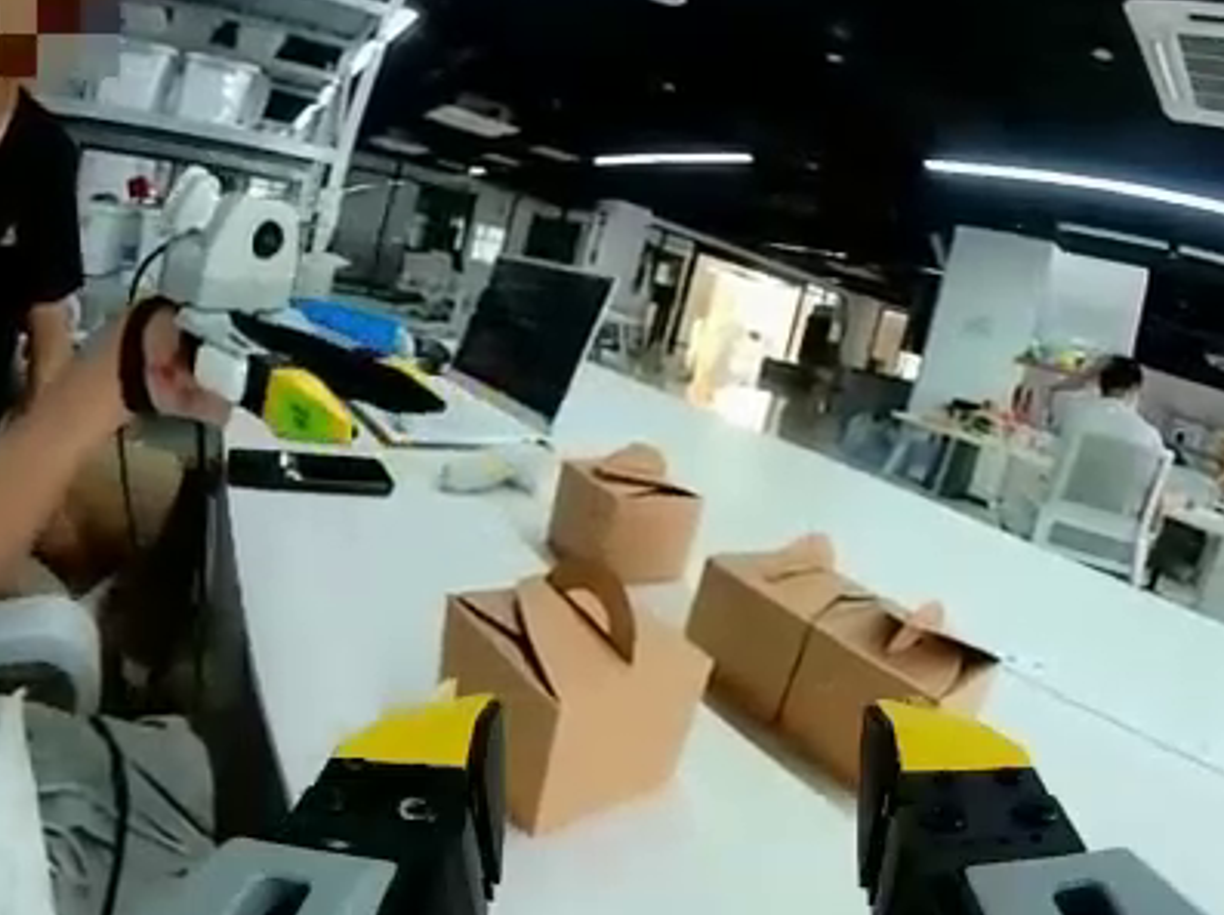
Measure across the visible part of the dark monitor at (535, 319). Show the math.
Physical size ~ 22.1 cm
Edges: (501, 393), (561, 265)
Size in the image = sqrt((561 - 501)**2 + (393 - 265)**2) = 141 px
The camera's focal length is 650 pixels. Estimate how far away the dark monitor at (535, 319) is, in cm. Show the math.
Depth = focal length * physical size / size in the image = 650 * 22.1 / 141 = 101.9 cm
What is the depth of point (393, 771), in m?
0.08
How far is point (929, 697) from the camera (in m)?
0.30
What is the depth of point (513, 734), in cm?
25.3
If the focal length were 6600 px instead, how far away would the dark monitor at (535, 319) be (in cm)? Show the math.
Depth = focal length * physical size / size in the image = 6600 * 22.1 / 141 = 1034.5 cm
